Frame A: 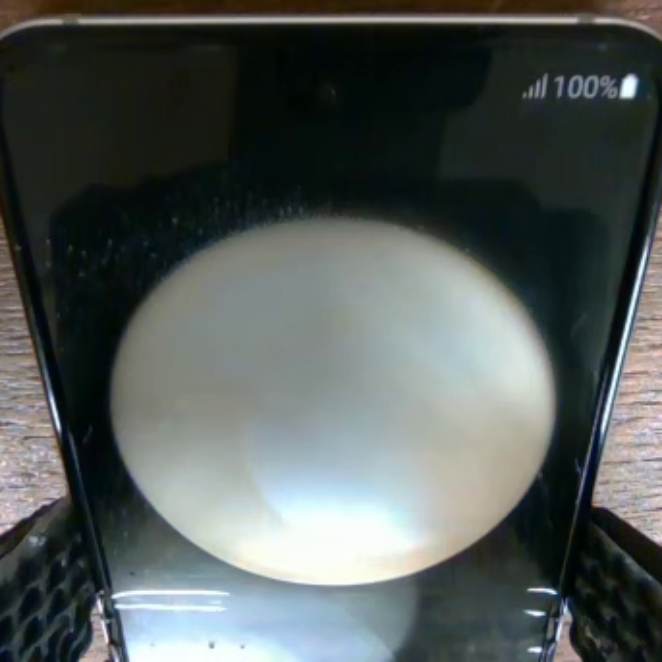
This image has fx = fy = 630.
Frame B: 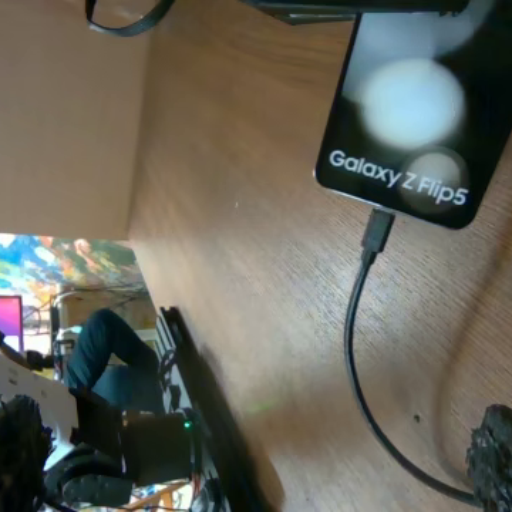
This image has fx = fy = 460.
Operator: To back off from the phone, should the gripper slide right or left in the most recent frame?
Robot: Left.
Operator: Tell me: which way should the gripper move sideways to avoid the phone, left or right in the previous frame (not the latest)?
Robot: Right.
